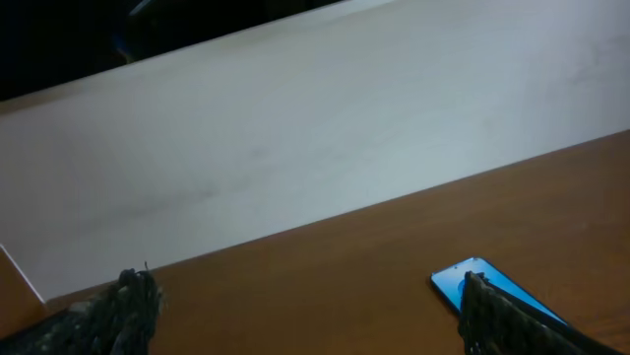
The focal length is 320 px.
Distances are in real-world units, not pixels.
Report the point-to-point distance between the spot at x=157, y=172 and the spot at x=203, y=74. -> My estimate is 20.4 centimeters.
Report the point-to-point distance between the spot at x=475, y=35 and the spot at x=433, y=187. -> My estimate is 29.7 centimeters.
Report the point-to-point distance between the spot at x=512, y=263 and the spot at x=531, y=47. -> My estimate is 43.2 centimeters.
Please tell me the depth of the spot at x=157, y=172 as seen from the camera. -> About 60.3 centimeters.
